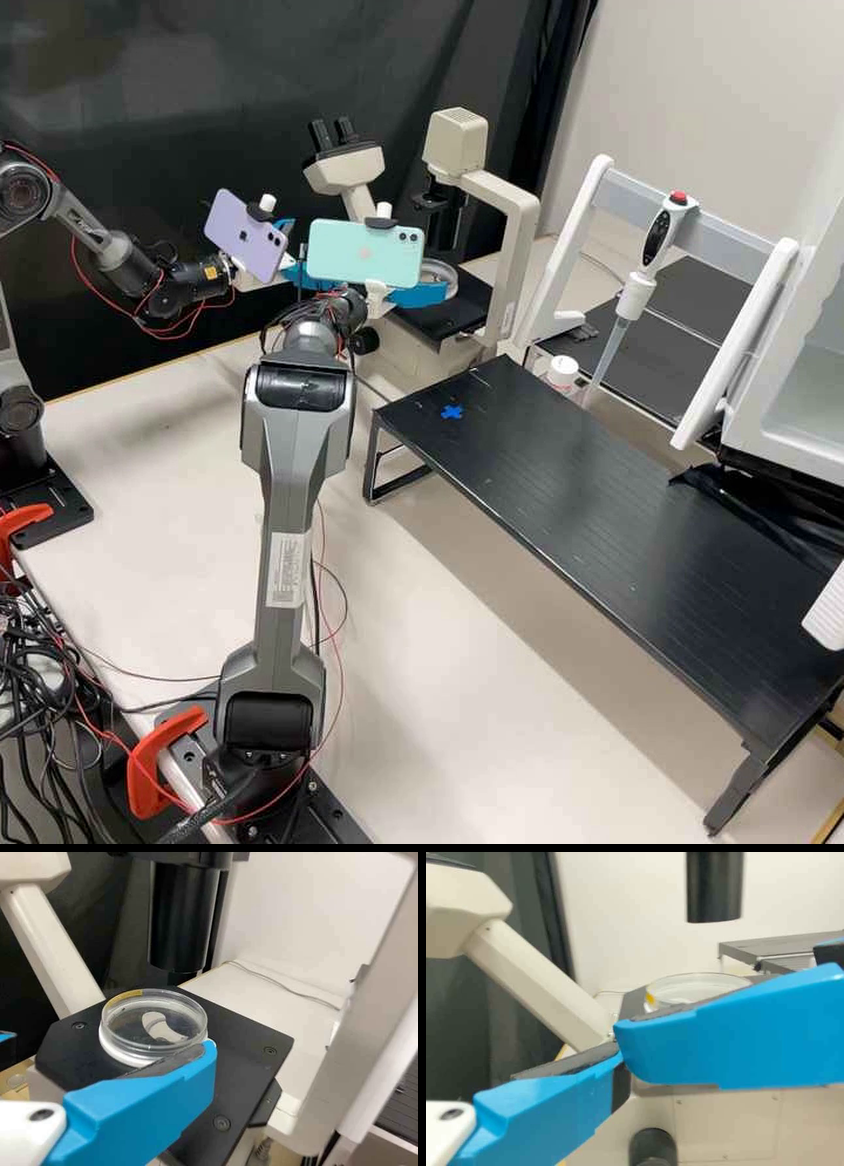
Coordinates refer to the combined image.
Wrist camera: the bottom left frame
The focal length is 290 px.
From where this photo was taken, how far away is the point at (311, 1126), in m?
The depth is 0.209 m.
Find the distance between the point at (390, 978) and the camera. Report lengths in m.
About 0.146 m from the camera.
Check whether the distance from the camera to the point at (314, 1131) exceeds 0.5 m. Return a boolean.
False
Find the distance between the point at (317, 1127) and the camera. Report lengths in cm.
20.7 cm.
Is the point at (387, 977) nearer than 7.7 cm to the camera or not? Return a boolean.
False
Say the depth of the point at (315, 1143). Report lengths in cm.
Roughly 21.4 cm from the viewpoint.
